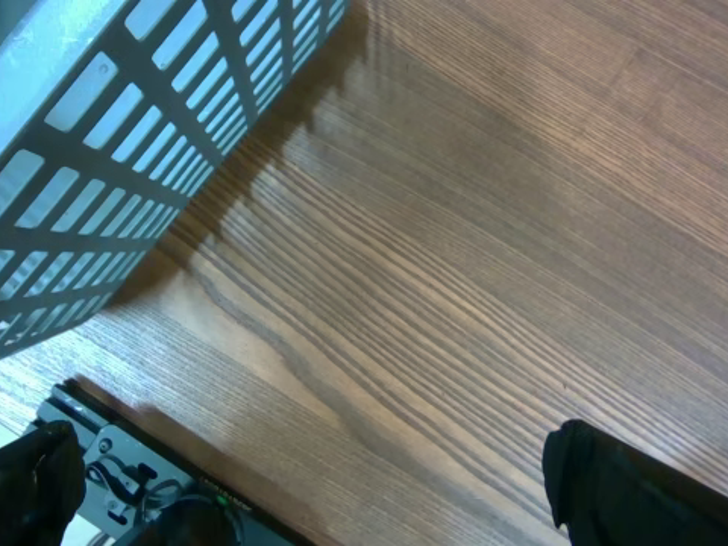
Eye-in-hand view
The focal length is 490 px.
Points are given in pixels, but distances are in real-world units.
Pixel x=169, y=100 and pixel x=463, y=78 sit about twenty-six centimetres from each other.
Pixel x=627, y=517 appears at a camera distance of eight centimetres.
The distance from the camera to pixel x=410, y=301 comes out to thirty-eight centimetres.
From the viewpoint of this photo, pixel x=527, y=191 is thirty-nine centimetres away.
